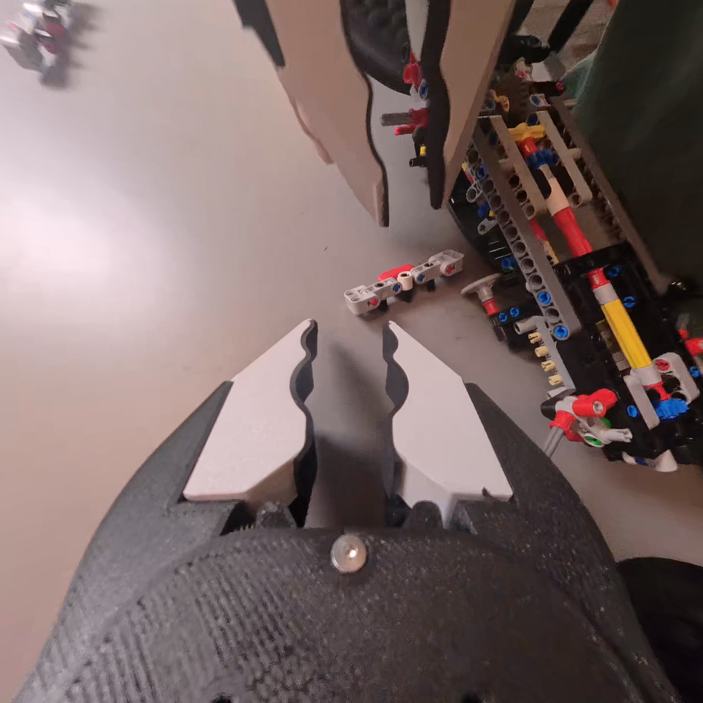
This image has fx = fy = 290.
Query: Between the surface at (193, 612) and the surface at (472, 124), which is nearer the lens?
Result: The surface at (193, 612), I think.
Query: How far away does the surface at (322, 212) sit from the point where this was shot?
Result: 185 mm from the camera.
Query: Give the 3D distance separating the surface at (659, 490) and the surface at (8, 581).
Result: Looks like 326 mm.
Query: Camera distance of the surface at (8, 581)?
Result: About 125 mm.
